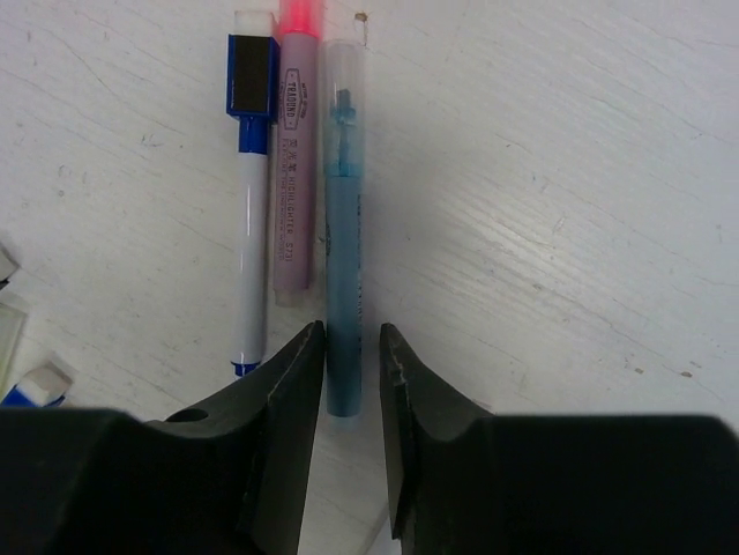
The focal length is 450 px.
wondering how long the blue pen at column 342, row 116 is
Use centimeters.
It's about 11.8 cm long.
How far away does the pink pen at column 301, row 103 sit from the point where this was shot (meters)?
Its depth is about 0.132 m.
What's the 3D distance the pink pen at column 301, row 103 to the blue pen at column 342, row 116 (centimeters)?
That's roughly 1.3 cm.
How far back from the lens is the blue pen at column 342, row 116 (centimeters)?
About 13.7 cm.
